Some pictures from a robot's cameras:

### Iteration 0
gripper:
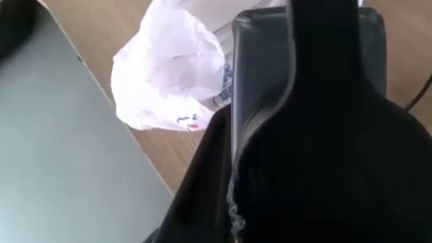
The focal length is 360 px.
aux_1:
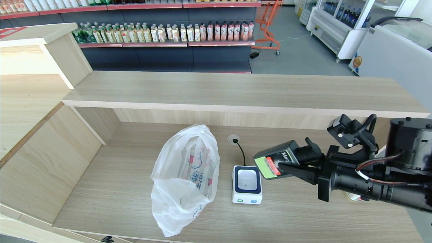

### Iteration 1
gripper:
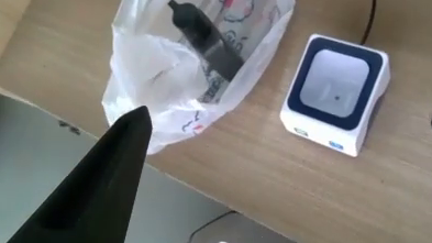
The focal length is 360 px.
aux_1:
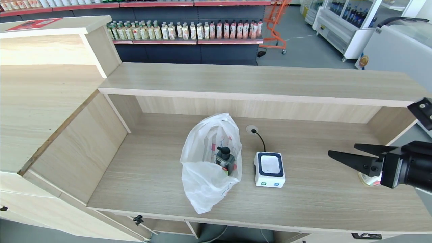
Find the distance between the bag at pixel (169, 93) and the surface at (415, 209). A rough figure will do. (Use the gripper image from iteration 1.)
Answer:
Close to 316 mm.
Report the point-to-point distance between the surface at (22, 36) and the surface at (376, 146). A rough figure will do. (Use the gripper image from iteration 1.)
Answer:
Somewhere around 671 mm.
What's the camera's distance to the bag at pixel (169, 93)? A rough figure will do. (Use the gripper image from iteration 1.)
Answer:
The depth is 449 mm.
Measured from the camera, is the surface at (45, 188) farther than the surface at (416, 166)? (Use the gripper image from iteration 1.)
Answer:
yes
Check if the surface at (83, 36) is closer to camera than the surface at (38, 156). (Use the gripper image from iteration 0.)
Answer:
yes
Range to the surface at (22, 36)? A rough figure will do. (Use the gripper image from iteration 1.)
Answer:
The camera is 734 mm from the surface at (22, 36).
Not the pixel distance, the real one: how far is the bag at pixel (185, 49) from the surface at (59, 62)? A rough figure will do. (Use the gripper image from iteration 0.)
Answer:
Roughly 1470 mm.
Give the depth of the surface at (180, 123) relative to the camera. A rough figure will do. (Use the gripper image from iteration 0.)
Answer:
I'd say 443 mm.
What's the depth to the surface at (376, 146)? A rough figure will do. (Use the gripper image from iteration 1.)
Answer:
The surface at (376, 146) sits about 406 mm away.
